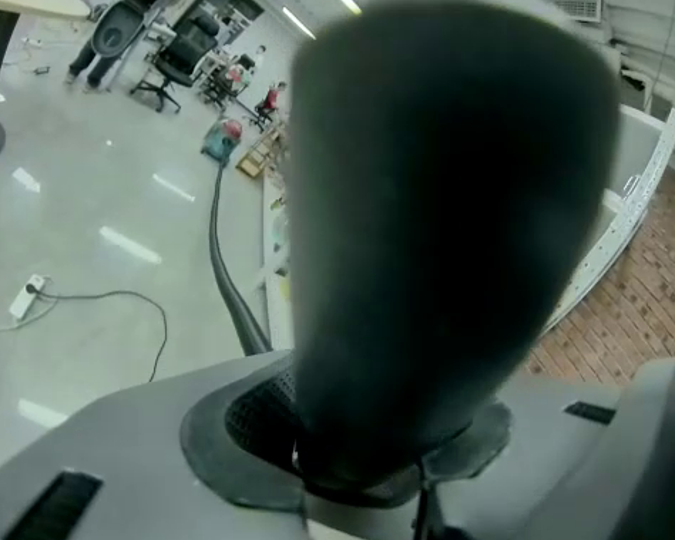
<question>Could you estimate how far the point at (251, 197) is from the camera in meters?</question>
<answer>2.17 m</answer>
<question>how far between the point at (251, 197) and the point at (205, 188)
In meters, please.</question>
<answer>0.60 m</answer>
<question>Quick one: depth of the point at (205, 188) in meters?</question>
<answer>1.61 m</answer>
<question>How far away from the viewer does the point at (237, 234) sit in meters?</question>
<answer>1.58 m</answer>
<question>What's the depth of the point at (267, 274) in this frame in meters?</question>
<answer>1.34 m</answer>
<question>What is the depth value of the point at (160, 204) in meters?</question>
<answer>1.13 m</answer>
<question>How far from the camera would you say the point at (245, 178) is in meters?</question>
<answer>2.36 m</answer>
